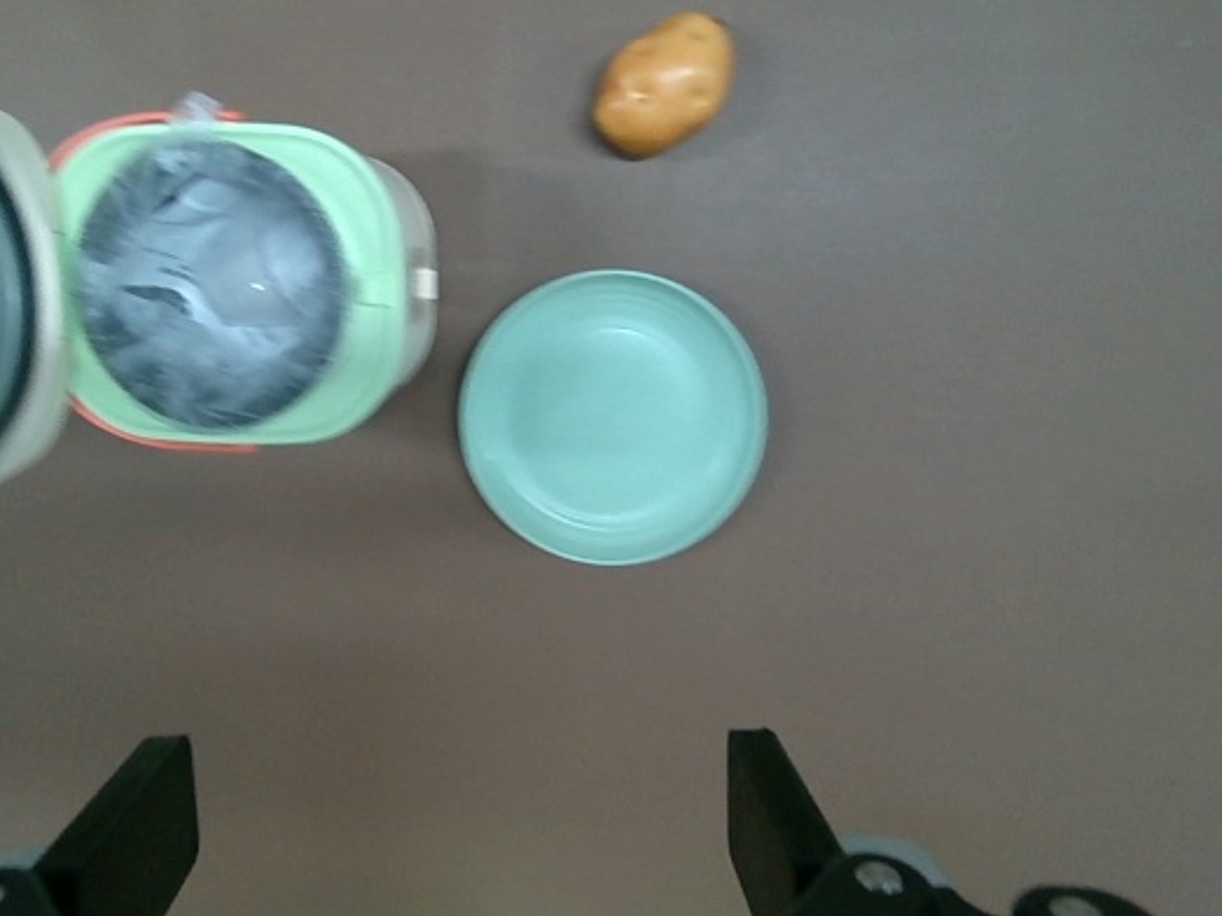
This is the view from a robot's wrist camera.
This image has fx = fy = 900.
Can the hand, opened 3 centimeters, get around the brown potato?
no
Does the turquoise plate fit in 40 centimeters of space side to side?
yes
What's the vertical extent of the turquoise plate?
roughly 2 centimeters
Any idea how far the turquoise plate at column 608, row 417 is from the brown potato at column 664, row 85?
roughly 22 centimeters
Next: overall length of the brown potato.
roughly 9 centimeters
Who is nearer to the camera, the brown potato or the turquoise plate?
the brown potato
